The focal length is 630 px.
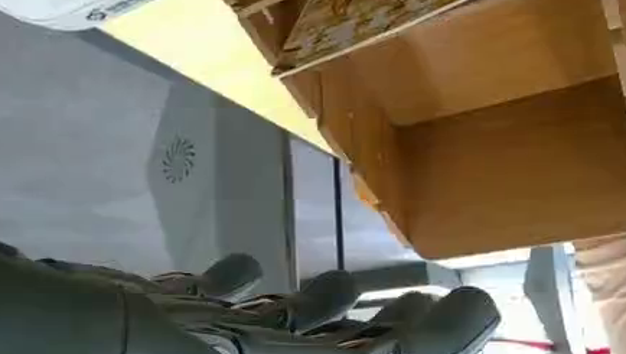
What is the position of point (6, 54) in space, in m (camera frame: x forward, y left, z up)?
(1.844, 0.915, 0.366)

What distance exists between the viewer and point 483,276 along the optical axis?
5.87 metres

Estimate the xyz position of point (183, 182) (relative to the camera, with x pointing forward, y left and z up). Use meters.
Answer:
(1.242, 0.256, -0.011)

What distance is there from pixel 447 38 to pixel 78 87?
2.04 m

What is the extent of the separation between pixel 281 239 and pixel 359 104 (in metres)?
1.09

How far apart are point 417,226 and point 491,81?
0.221 feet

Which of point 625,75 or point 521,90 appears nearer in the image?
point 625,75

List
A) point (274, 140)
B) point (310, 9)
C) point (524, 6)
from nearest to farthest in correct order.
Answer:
point (310, 9), point (524, 6), point (274, 140)

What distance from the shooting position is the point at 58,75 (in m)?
2.00

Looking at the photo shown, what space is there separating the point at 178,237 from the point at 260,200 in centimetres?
18.5

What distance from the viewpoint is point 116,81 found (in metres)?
2.06

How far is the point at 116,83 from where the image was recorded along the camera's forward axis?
2.06 metres

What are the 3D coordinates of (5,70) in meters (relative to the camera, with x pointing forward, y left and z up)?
(1.933, 0.963, 0.334)

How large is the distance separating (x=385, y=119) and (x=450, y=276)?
589.7 cm

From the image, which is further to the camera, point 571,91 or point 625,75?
point 571,91

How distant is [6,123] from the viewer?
7.681 ft

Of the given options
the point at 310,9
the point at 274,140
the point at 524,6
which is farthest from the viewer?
the point at 274,140

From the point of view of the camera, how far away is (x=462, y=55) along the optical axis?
24.2cm

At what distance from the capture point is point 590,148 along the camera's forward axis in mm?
238

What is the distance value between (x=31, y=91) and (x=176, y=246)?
1188mm

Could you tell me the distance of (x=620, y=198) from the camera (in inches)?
8.98

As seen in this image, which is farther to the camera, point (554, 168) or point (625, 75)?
point (554, 168)

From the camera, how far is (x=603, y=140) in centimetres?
23.6
